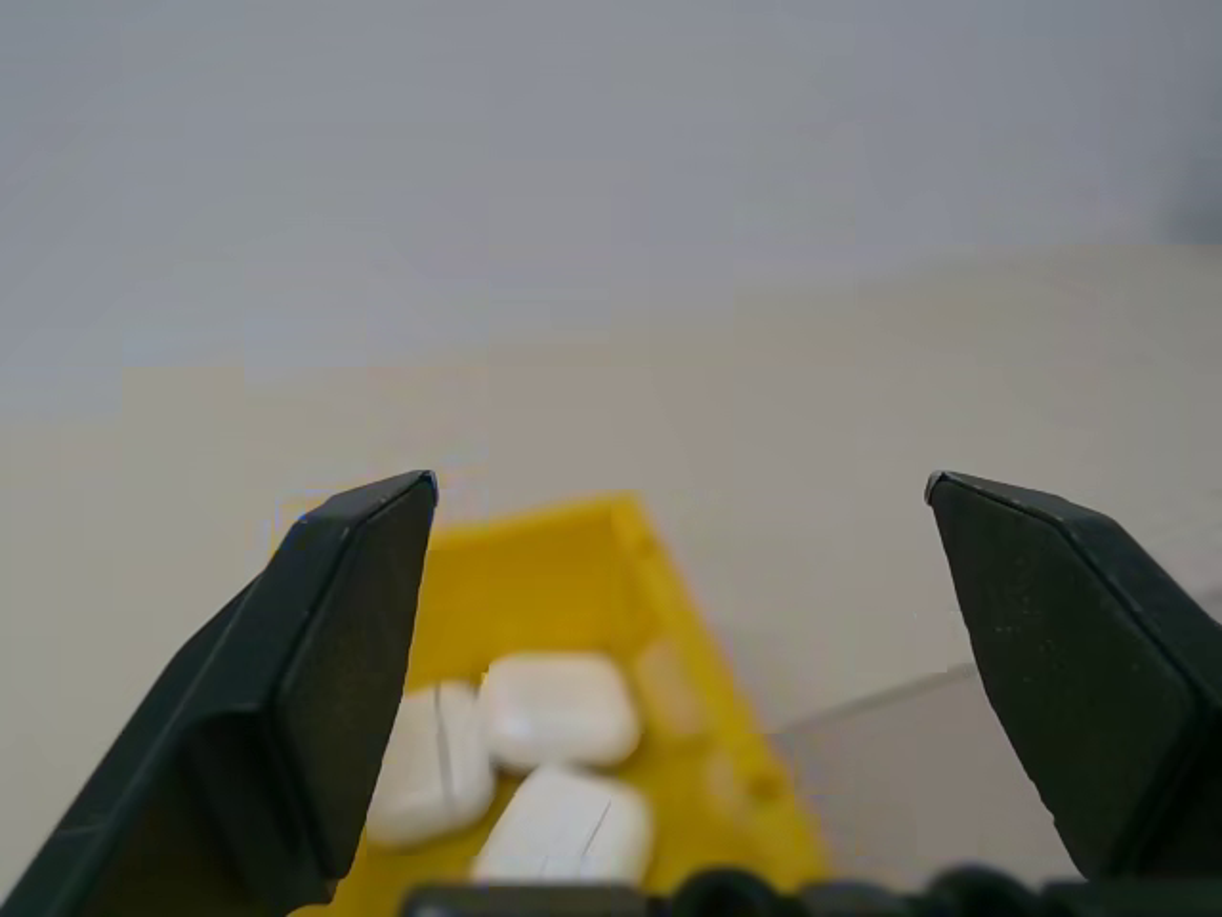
Input: Can you tell whether the rounded white case seen at (554, 707) is broader than 6.8 cm?
Output: Nope
Input: What depth would a depth sensor at the camera report for the rounded white case seen at (554, 707), in cm?
Output: Approximately 23.6 cm
